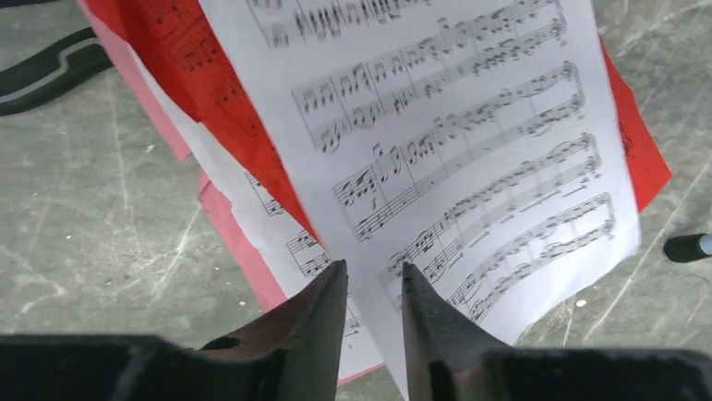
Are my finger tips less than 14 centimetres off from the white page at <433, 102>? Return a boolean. True
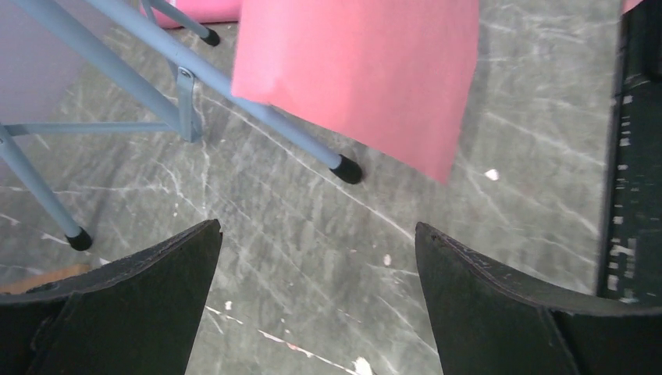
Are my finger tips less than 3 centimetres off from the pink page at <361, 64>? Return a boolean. False
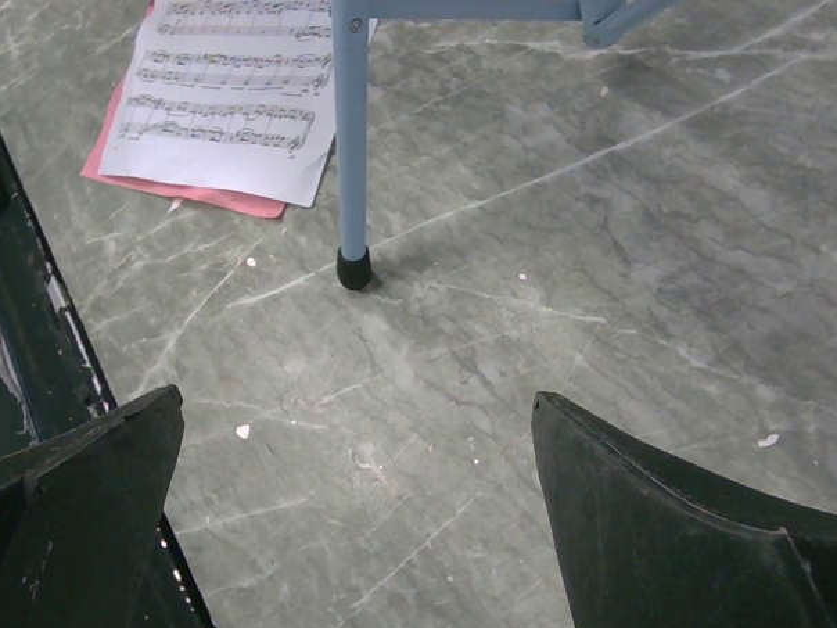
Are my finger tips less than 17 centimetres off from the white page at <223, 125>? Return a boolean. False
